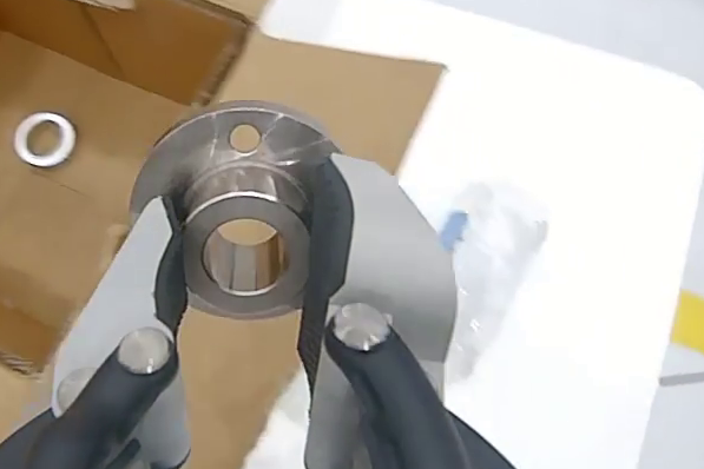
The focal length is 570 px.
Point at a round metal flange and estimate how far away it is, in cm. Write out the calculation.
Position in the image: (235, 164)
Edges: (202, 309), (251, 102)
Apparent size = √((251 - 202)² + (309 - 102)²) = 213 px
True size ≈ 5.0 cm
Distance from the camera = focal length · true size / apparent size = 570 · 5.0 / 213 = 13.4 cm
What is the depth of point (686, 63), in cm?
113.2
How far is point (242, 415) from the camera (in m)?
0.25
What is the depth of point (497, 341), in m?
0.42
